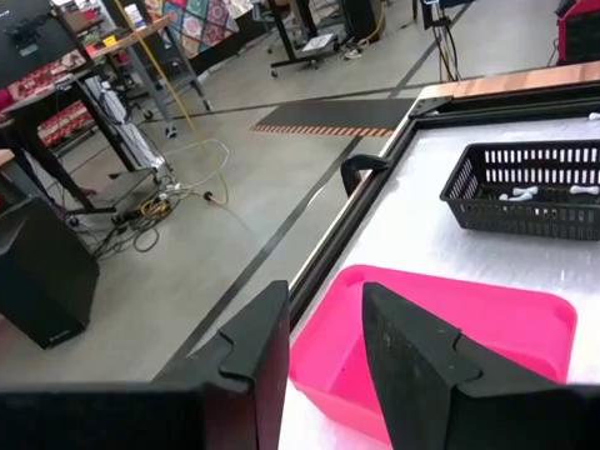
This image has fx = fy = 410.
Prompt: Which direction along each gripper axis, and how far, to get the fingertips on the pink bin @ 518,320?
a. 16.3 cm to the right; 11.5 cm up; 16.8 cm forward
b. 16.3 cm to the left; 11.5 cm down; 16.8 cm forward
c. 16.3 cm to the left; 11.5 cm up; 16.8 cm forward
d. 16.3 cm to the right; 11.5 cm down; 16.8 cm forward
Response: d

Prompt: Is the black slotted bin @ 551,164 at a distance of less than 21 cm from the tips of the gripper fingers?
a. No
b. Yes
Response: a

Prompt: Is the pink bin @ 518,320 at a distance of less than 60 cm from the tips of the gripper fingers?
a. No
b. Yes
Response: b

